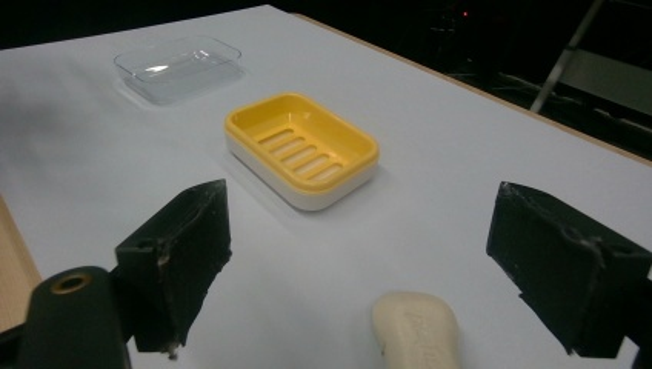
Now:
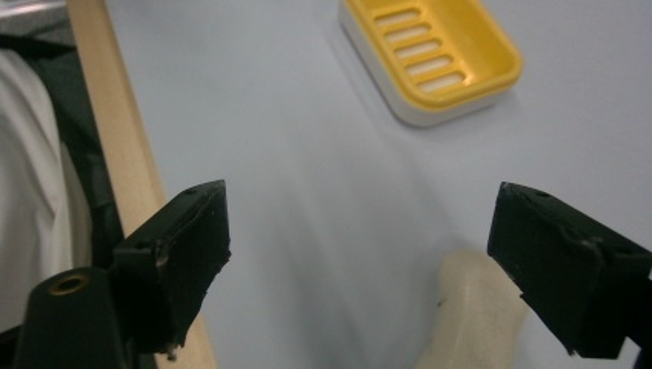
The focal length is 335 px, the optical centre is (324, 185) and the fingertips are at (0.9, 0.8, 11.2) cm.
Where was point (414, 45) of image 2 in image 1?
[296, 153]
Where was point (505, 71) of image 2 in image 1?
[367, 151]
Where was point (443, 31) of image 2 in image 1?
[315, 139]
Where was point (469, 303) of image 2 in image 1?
[404, 336]
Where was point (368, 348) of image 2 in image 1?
out of view
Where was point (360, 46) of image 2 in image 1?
[252, 164]
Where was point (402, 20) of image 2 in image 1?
[281, 139]
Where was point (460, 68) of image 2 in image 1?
[336, 160]
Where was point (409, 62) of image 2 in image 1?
[295, 165]
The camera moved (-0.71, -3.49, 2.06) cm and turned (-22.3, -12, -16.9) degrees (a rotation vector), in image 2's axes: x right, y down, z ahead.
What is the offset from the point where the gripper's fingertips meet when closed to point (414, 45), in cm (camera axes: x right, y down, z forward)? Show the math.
Same point in image 1: (296, 153)
Lens distortion: small
With the camera's turn undone = (296, 153) rotated by (22.3, 12, 16.9) degrees = (401, 13)
Shift in y = 13 - 45 = -32 px
Pixels from centre = 13 - 185 = -172 px
Depth = (focal length * move down - pixels from centre * move ahead) / shift = (335 * (-3.49) - (-172) * 2.06) / (-32) = (-1169.15 - (-354.32)) / (-32) = -814.83 / (-32) = 25.5 cm
Right of the camera = (x - centre x) * depth / focal length = (414 - 324) * 25.5 / 335 = 6.9 cm
Down from the camera = (y - centre y) * depth / focal length = (45 - 185) * 25.5 / 335 = -10.7 cm
From the fingertips = (right, down, depth) - fingertips = (6.9, -10.7, 25.5) - (0.9, 0.8, 11.2) = (6.0, -11.5, 14.3) cm
Would the fingertips close on that exact spot? no
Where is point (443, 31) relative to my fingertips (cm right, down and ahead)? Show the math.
Same point in image 1: (315, 139)
Lens distortion: small
With the camera's turn undone = (315, 139) rotated by (22.3, 12, 16.9) degrees = (428, 0)
Shift in y = 0 - 31 = -31 px
Pixels from centre = 0 - 185 = -185 px
Depth = (focal length * move down - pixels from centre * move ahead) / shift = (335 * (-3.49) - (-185) * 2.06) / (-31) = (-1169.15 - (-381.1)) / (-31) = -788.05 / (-31) = 25.4 cm
Right of the camera = (x - centre x) * depth / focal length = (443 - 324) * 25.4 / 335 = 9.0 cm
Down from the camera = (y - centre y) * depth / focal length = (31 - 185) * 25.4 / 335 = -11.7 cm
From the fingertips = (right, down, depth) - fingertips = (9.0, -11.7, 25.4) - (0.9, 0.8, 11.2) = (8.1, -12.5, 14.2) cm
Would the fingertips close on that exact spot? no
